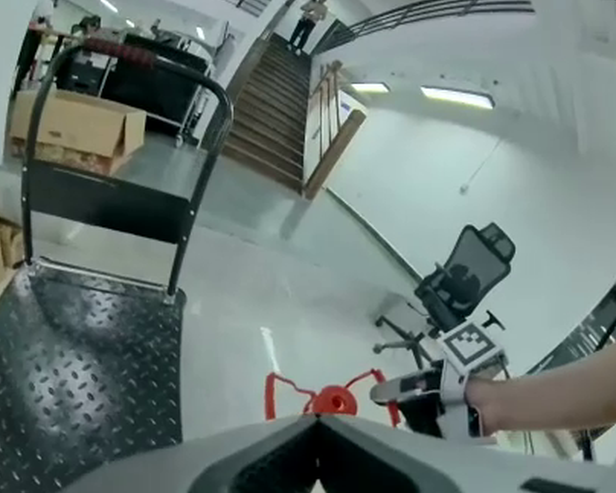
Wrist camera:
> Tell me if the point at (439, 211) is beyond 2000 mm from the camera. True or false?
true
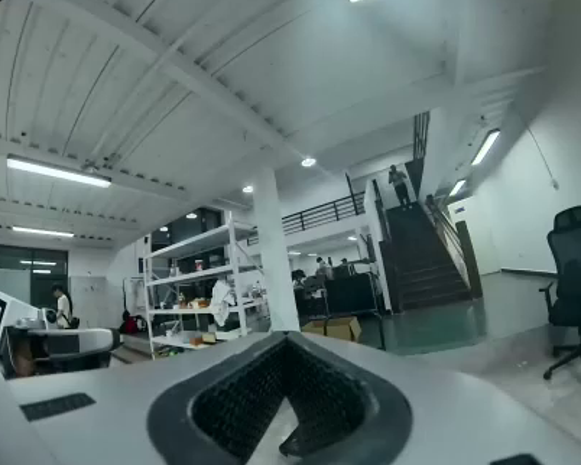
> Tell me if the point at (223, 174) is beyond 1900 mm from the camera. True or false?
true
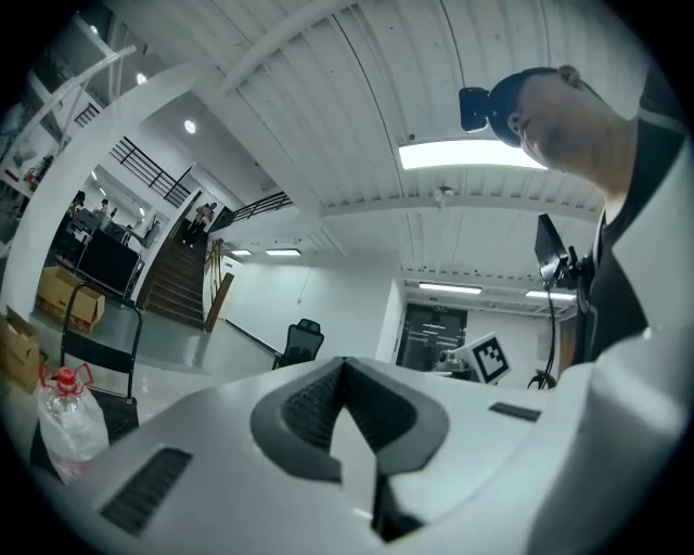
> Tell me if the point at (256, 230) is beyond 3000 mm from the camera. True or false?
true
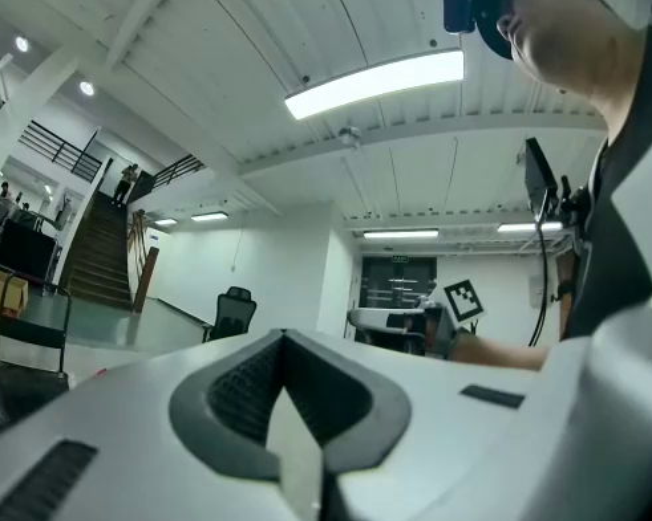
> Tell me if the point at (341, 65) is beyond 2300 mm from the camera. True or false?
false
